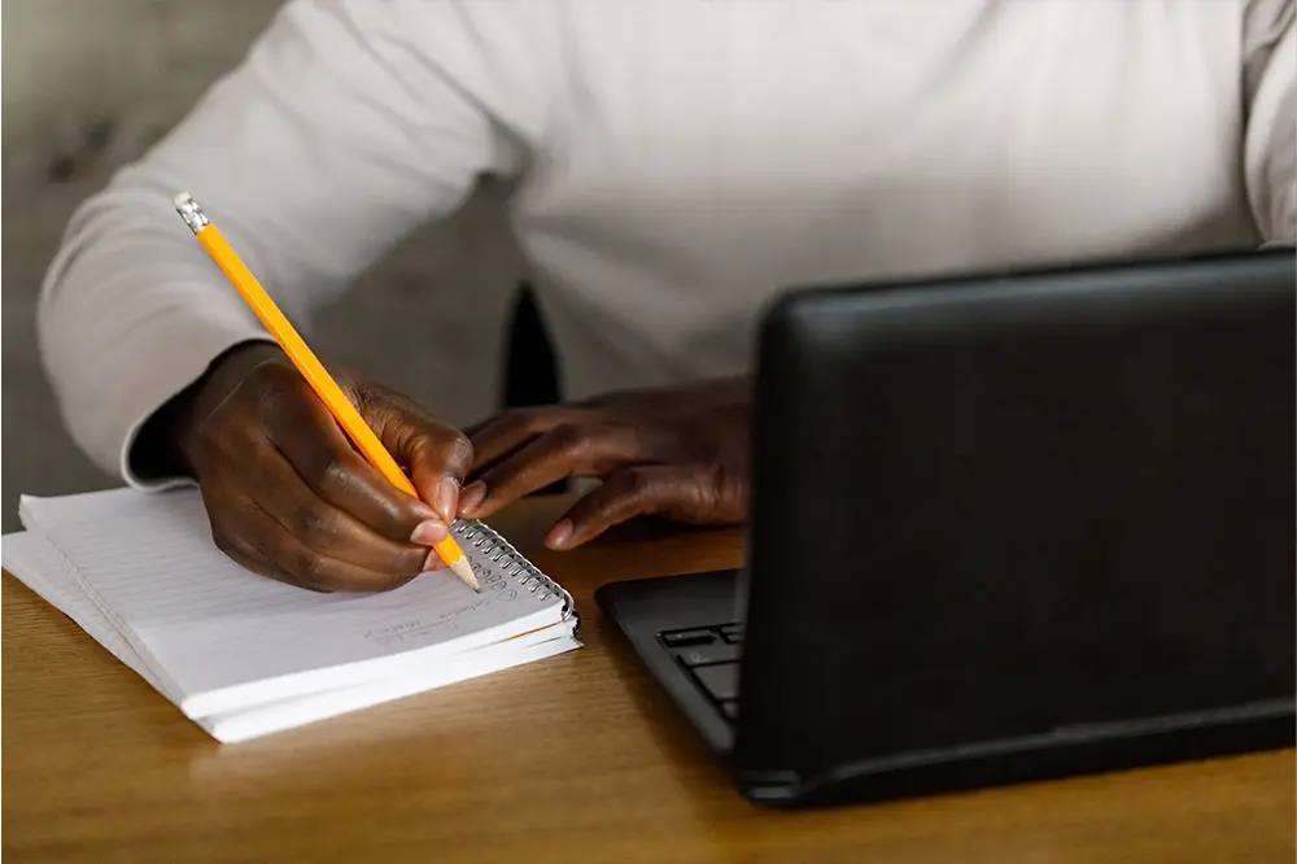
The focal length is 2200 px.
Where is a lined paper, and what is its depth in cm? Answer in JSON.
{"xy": [261, 614], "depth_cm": 77.8}
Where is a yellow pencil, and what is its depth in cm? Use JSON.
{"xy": [313, 367], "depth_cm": 78.7}
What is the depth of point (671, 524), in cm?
88.7
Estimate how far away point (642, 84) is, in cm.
109.4
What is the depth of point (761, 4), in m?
1.07
